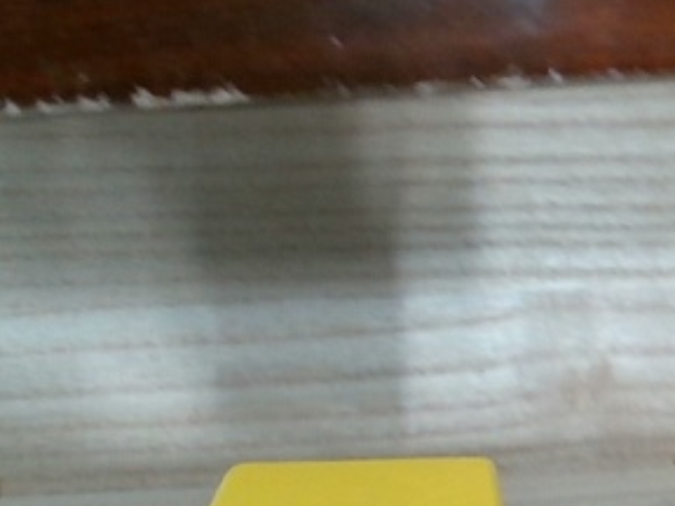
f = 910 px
camera-to-point at (434,57) distance: 17 centimeters
the point at (617,221) to the point at (244,113) dist: 11 centimeters
real distance the point at (118,144) to the point at (631,122): 15 centimeters
distance from camera to the point at (486,413): 26 centimeters
